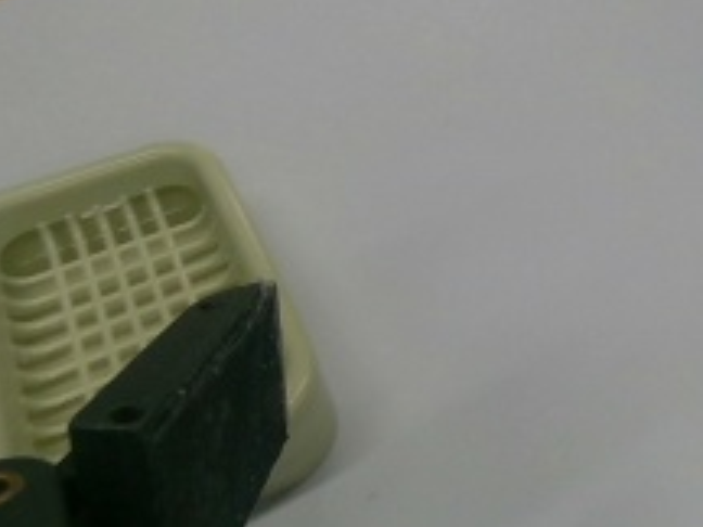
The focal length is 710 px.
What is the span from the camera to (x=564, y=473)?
19.5cm

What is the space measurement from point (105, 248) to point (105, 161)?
0.030 metres

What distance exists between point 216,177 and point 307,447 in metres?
0.096

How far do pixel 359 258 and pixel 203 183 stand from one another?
0.190 ft

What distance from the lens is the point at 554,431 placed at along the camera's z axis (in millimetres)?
204

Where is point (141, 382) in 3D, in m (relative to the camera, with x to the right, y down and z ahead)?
(-0.021, 0.012, 0.077)

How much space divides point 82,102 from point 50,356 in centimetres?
14.5

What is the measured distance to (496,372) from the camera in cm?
21.9

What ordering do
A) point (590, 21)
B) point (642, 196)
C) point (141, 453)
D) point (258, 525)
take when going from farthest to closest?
point (590, 21) → point (642, 196) → point (258, 525) → point (141, 453)

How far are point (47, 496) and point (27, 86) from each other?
311mm

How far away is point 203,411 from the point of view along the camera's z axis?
0.077 metres

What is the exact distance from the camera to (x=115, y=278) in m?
0.240

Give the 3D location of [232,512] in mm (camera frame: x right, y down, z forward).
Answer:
(-13, 29, 84)

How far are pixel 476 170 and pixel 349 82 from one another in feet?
0.259

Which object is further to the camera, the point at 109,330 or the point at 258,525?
the point at 109,330

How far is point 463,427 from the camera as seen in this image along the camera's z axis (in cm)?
20.8

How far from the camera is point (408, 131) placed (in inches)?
11.65

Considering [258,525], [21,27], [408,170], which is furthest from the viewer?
[21,27]

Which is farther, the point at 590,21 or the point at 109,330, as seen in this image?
the point at 590,21

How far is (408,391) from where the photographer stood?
0.717 feet

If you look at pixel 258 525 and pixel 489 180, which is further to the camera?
pixel 489 180

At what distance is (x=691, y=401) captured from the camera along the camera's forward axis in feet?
0.668

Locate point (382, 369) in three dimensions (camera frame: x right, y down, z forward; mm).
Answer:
(11, 34, 225)
